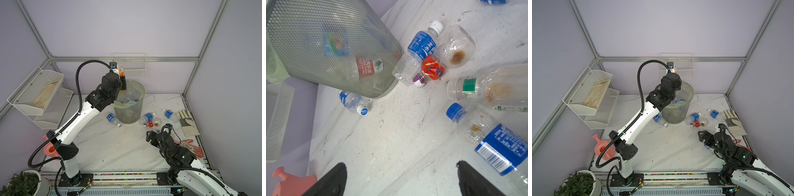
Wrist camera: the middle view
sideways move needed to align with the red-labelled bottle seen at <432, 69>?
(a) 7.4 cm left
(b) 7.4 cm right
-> b
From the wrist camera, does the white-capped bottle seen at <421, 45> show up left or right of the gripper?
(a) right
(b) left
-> a
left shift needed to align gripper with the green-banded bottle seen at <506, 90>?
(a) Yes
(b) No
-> b
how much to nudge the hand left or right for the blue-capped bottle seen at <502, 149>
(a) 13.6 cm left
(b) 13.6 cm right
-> b
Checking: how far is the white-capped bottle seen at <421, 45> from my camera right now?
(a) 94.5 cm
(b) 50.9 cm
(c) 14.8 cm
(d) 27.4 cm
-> d
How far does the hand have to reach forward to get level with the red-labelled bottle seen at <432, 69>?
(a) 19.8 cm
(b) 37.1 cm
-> a
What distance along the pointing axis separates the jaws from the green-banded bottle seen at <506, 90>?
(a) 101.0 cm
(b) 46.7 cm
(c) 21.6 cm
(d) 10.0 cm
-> d
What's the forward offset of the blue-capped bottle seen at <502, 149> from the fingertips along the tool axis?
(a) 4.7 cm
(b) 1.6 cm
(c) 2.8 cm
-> a
